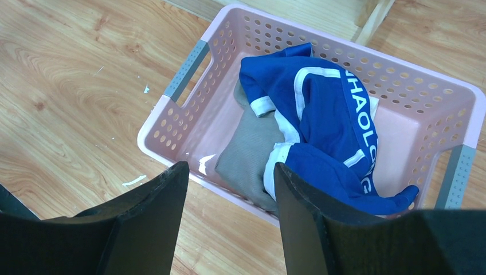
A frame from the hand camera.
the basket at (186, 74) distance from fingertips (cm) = 16.4
